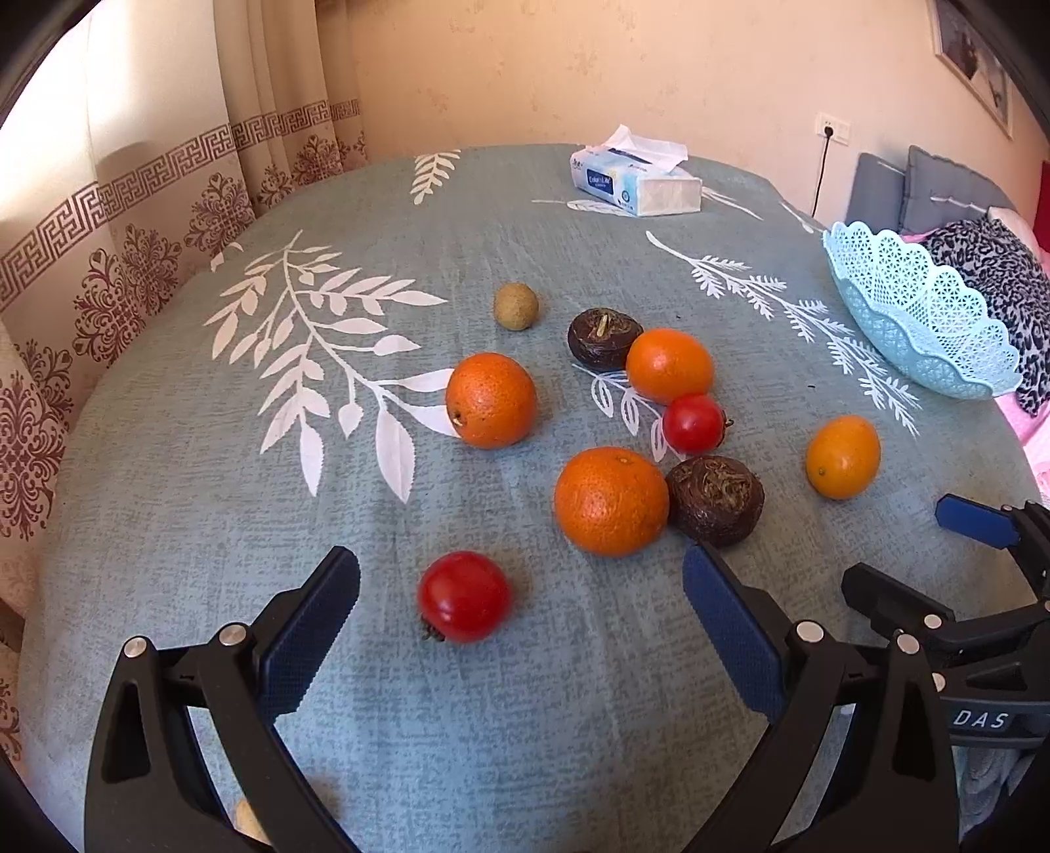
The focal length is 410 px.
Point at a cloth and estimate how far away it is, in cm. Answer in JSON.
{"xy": [596, 724], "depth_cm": 9.9}
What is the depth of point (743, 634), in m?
0.070
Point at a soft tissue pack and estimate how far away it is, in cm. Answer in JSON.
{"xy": [636, 173], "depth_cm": 31.3}
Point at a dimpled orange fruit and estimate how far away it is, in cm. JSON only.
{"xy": [610, 496], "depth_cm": 12.2}
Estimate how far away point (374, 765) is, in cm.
8.9
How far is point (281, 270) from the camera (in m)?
0.299
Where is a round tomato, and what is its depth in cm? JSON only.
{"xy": [464, 594], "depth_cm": 10.8}
